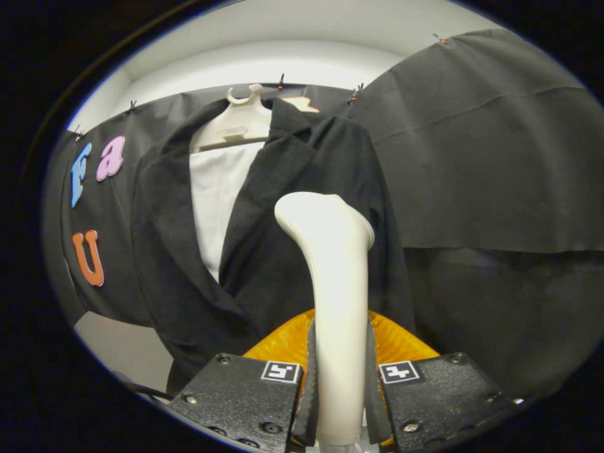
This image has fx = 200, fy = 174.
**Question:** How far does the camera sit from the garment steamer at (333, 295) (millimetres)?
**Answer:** ~113 mm

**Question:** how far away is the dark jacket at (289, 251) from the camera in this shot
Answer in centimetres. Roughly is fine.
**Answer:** ~23 cm

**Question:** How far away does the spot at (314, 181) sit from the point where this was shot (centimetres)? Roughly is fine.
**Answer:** ~24 cm

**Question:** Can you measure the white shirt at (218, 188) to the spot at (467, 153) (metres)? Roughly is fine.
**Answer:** ~0.50 m

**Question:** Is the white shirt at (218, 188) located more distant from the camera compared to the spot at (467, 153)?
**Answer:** no

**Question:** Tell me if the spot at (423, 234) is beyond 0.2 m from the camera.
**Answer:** yes

